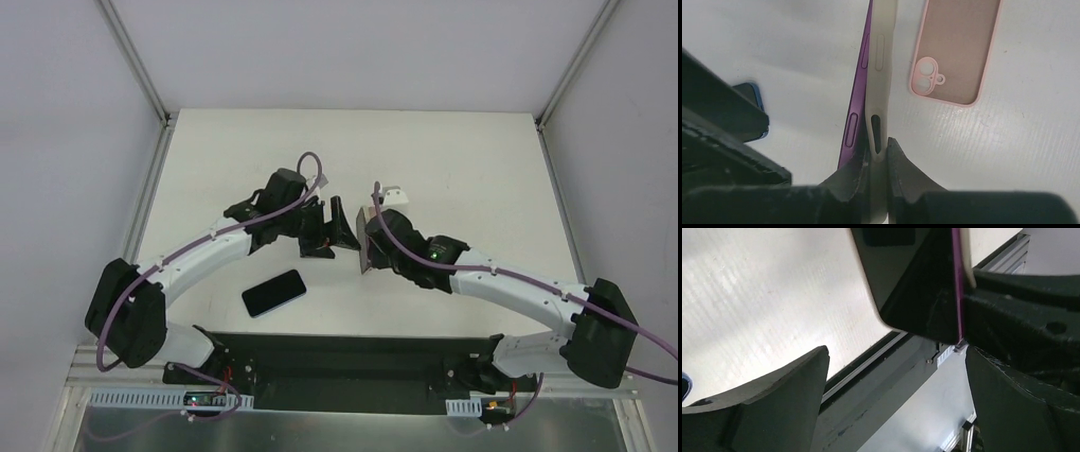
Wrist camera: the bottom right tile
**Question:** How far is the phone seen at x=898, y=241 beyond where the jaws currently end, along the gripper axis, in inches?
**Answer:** 1.7

